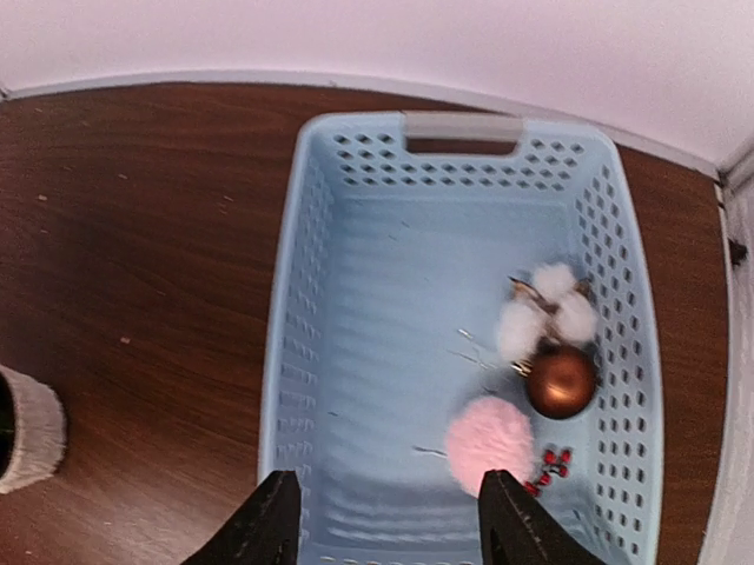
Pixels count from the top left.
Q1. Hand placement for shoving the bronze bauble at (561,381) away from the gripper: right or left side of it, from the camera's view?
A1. Left.

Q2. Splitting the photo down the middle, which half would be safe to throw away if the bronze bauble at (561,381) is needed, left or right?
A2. Left.

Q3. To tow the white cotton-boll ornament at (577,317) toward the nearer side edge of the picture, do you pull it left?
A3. No.

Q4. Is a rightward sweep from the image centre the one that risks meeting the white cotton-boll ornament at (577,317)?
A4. Yes.

